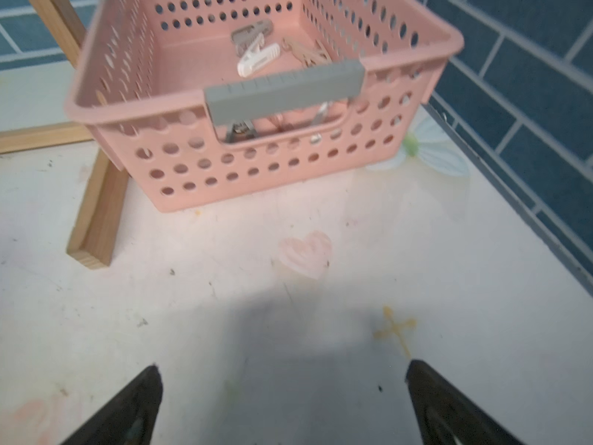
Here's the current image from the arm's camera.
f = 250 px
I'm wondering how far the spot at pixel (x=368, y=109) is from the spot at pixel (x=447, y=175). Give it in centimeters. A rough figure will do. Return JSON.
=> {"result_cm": 9}
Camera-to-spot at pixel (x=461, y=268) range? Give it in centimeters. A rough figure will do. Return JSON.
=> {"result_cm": 17}
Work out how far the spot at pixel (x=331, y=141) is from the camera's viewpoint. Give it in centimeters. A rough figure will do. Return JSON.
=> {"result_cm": 18}
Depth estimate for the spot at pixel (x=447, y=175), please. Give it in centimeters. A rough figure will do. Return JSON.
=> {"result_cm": 21}
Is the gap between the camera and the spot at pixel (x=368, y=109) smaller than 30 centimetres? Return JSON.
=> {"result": true}
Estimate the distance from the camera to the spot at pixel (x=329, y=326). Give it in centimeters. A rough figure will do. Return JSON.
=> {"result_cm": 14}
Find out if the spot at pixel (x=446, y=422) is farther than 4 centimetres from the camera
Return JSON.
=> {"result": true}
